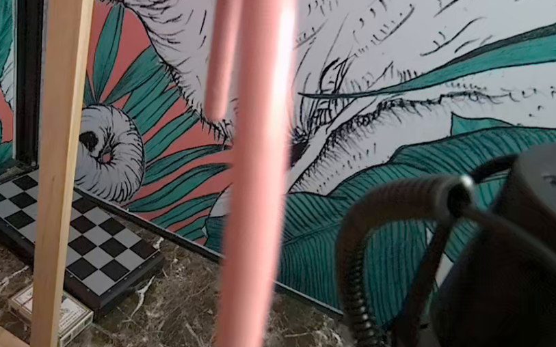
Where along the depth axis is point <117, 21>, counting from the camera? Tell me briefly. Roughly 72.7 centimetres.
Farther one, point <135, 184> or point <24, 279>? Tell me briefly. Point <135, 184>, it's more distant.
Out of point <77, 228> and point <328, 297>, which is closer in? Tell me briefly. The closer one is point <77, 228>.
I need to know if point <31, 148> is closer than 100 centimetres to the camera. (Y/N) Y
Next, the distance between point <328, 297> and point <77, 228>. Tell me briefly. Somewhere around 43.9 centimetres.
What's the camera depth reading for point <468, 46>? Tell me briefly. Close to 62.6 centimetres.
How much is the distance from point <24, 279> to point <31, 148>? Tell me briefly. Just about 33.7 centimetres.
